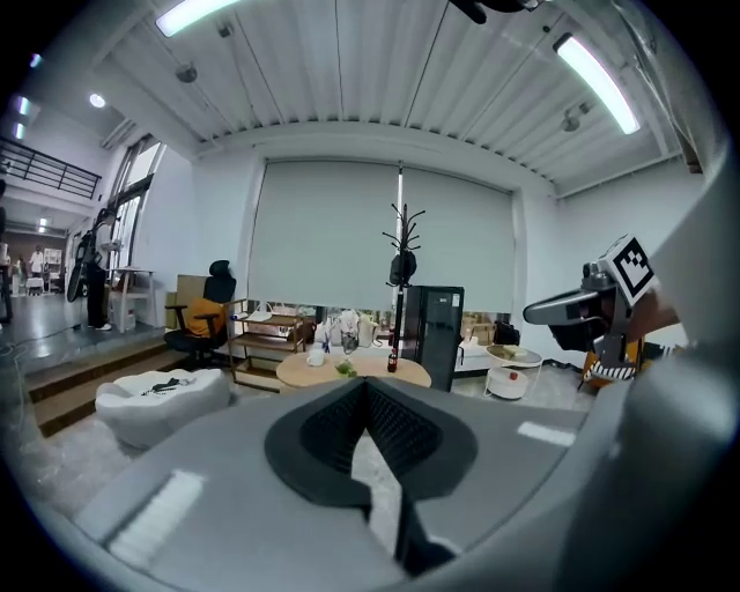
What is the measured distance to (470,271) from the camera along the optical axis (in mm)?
2032

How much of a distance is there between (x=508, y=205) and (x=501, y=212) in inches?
9.09

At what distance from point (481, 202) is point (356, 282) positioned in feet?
6.735

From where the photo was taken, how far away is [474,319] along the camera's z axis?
6.861 ft

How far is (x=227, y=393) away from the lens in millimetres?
949

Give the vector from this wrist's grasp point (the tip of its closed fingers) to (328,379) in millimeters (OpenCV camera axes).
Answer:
(-240, 473, 867)

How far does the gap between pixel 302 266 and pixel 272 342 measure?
901mm

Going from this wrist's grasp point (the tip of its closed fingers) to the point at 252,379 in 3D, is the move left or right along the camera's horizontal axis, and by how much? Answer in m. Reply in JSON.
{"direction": "left", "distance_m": 1.075}

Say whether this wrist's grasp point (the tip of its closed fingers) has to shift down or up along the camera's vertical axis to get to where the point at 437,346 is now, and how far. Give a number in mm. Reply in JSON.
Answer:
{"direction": "down", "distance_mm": 409}

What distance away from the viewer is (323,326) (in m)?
1.803

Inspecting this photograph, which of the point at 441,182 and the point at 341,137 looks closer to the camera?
the point at 341,137

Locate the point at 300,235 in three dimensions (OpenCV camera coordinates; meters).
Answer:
(-0.786, -0.670, 1.914)

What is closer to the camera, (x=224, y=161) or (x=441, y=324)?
(x=441, y=324)

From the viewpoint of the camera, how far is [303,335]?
160.9 cm

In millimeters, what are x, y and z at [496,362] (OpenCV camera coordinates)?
(1714, 930, 1925)

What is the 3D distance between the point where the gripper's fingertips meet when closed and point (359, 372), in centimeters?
109.2

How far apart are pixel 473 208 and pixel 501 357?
1884 millimetres

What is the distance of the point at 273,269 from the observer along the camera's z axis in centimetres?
190.6

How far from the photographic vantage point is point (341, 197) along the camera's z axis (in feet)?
6.321

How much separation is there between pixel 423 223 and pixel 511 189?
5.490 ft

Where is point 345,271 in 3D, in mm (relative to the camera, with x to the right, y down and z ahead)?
(-253, -244, 1956)

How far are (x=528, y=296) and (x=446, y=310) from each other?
1605 millimetres

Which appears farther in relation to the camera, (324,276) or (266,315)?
(324,276)

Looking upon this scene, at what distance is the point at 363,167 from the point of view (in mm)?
1929

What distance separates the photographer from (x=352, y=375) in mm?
1038
